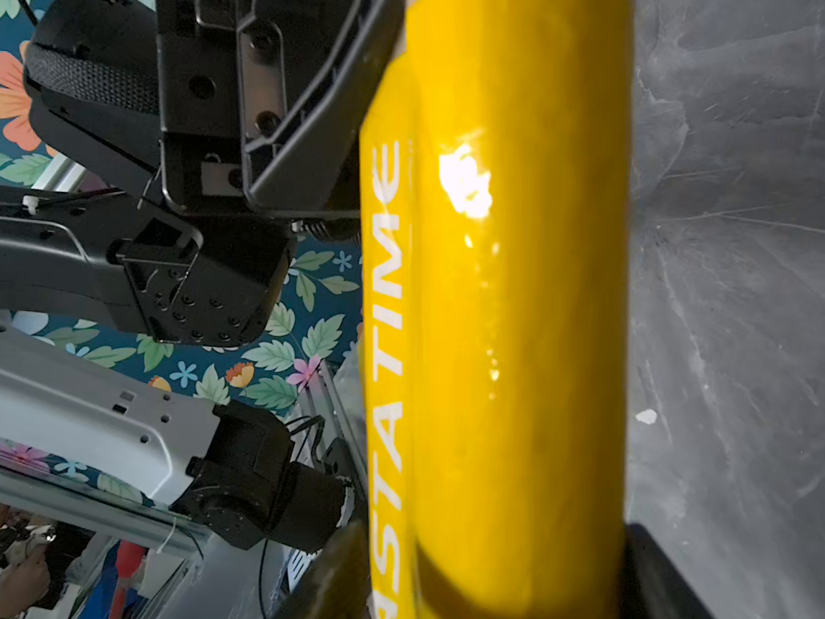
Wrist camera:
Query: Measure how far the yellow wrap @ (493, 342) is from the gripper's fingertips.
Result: The yellow wrap @ (493, 342) is 0.048 meters away.
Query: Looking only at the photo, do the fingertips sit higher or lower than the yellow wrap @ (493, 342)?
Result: In the photo, the fingertips appear lower than the yellow wrap @ (493, 342).
